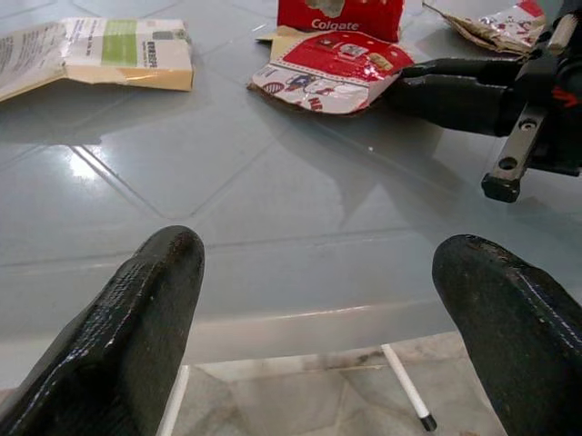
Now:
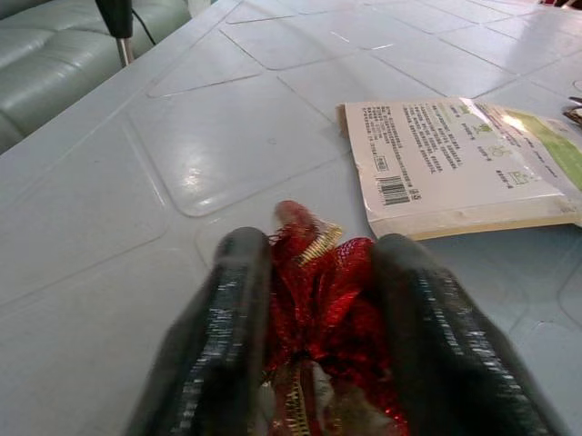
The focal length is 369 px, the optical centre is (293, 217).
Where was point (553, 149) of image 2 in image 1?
[109, 38]
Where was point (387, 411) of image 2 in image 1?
out of view
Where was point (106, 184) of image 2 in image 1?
out of view
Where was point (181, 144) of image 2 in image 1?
out of view
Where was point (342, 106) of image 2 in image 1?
out of view
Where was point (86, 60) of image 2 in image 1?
out of view
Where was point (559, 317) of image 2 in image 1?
[54, 138]
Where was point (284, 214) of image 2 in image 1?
out of view
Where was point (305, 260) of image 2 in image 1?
out of view
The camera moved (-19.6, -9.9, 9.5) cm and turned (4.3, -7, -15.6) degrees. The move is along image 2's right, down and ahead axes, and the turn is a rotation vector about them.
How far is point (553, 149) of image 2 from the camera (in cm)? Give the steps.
In image 1: (109, 38)
Lens distortion: small
Corrected for the turn = (109, 38) rotated by (-4.3, 7, 15.6) degrees = (213, 44)
Parallax in x = 213 - 553 = -340 px
Pixels from centre = 213 - 293 = -80 px
Depth = (focal length * move right - pixels from centre * move ahead) / parallax = (369 * (-19.6) - (-80) * 9.5) / (-340) = (-7232.4 - (-760)) / (-340) = -6472.4 / (-340) = 19.0 cm
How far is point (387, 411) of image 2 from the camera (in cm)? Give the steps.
In image 1: out of view, so can't triangulate
Depth: about 8.6 cm
